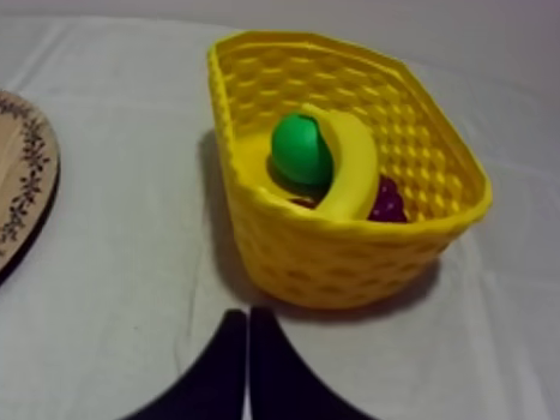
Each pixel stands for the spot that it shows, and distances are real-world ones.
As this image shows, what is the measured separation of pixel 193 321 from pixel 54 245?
0.398 ft

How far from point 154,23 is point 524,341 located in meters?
0.58

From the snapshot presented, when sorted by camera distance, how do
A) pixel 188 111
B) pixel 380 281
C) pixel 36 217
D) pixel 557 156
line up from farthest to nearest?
pixel 557 156 > pixel 188 111 > pixel 36 217 > pixel 380 281

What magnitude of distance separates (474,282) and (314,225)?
0.20m

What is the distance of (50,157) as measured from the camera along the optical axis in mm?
357

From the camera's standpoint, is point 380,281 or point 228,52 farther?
point 228,52

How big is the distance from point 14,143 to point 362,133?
301mm

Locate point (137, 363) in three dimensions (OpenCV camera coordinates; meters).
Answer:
(-0.088, 0.095, 0.269)

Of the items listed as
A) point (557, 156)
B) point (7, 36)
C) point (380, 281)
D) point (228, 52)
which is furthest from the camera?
point (557, 156)

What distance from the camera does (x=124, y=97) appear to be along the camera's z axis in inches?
17.96

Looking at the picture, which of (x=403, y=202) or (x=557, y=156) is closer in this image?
(x=403, y=202)

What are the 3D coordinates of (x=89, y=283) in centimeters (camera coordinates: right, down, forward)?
(-13.2, 5.1, 30.1)

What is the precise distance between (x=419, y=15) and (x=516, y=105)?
20.3cm

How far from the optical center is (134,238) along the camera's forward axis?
33.6 cm

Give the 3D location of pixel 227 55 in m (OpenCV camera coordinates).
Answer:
(-0.042, -0.124, 0.358)

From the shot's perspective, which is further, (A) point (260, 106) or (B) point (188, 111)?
(B) point (188, 111)

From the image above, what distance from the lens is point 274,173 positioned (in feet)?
1.34

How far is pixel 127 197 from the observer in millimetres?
363

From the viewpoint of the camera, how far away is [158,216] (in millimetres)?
355

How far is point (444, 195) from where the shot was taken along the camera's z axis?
342 millimetres

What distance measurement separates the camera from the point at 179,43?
0.55m

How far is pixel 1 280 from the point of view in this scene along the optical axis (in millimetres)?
285

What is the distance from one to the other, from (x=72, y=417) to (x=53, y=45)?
18.12 inches
